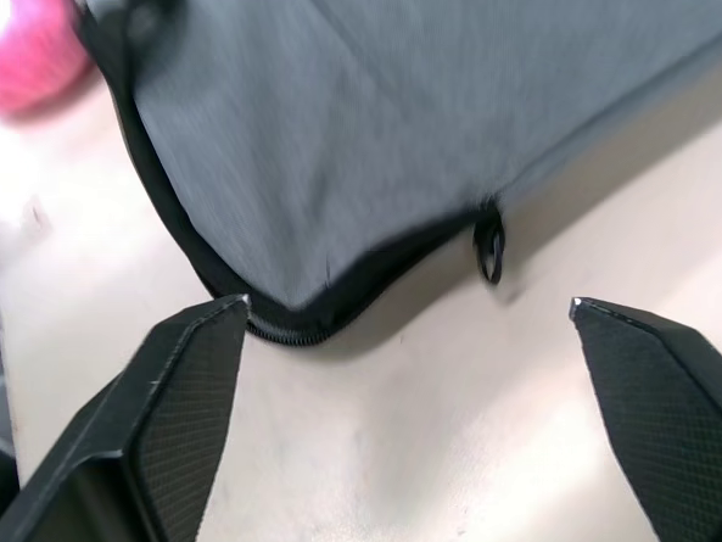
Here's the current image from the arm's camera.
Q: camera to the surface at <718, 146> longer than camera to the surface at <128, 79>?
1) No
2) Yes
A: 1)
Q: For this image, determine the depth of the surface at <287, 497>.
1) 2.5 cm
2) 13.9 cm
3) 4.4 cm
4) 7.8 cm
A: 2)
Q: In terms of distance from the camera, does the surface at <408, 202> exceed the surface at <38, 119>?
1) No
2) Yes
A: 1)
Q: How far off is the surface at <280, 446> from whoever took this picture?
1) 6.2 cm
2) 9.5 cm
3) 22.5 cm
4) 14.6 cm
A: 4)
